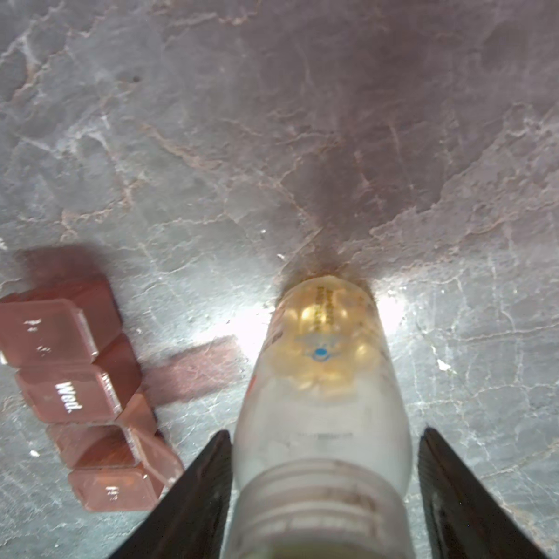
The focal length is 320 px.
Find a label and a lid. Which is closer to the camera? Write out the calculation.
Label: pixel (64, 389), depth ≈ 13.5 cm
Lid: pixel (319, 507), depth ≈ 6.1 cm
Compare the depths: 6.1 < 13.5
Closer: lid
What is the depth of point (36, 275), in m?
0.142
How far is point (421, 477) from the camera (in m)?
0.093
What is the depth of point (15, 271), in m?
0.142
